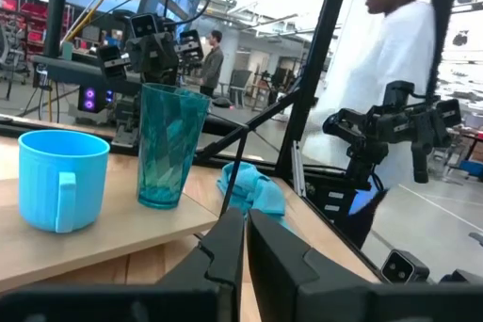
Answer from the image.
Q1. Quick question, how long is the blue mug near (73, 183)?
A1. 11.5 centimetres

